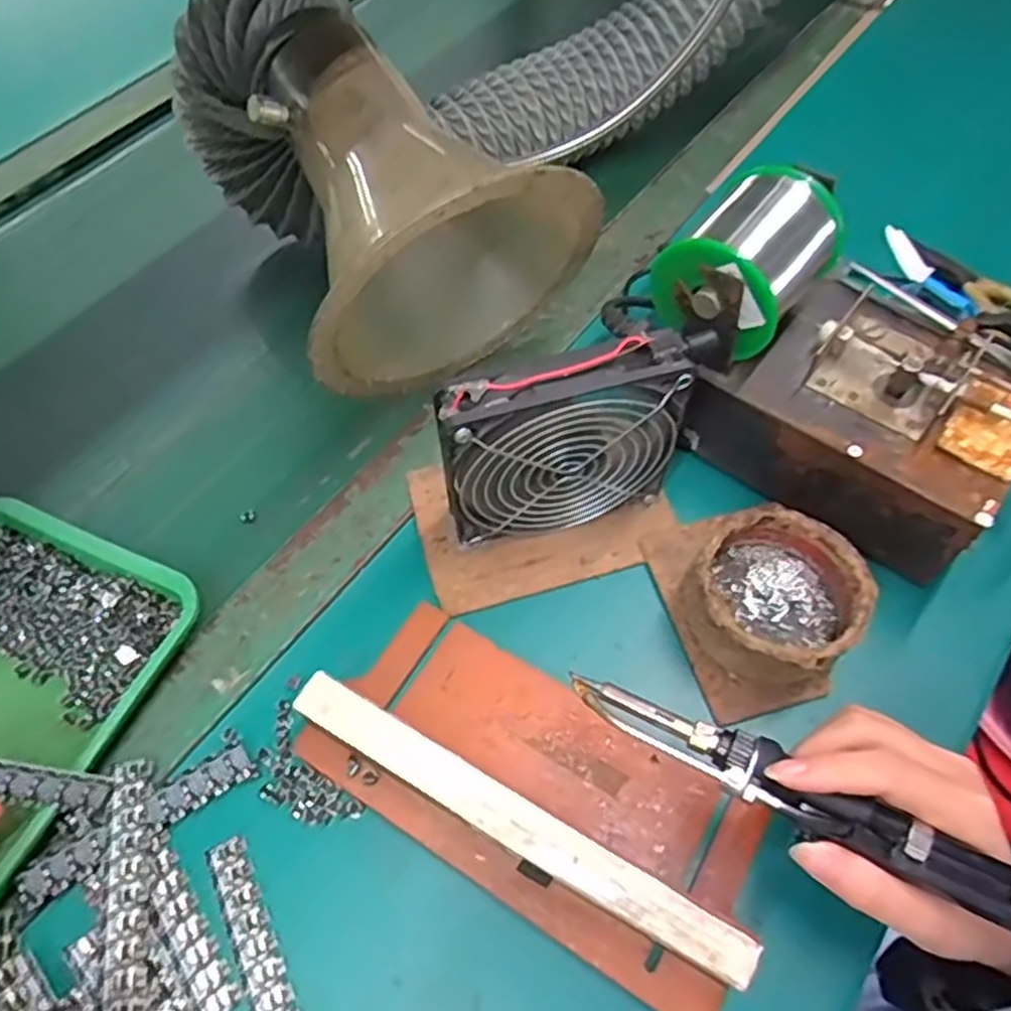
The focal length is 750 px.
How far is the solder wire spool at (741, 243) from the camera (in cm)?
38.6
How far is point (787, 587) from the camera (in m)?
0.365
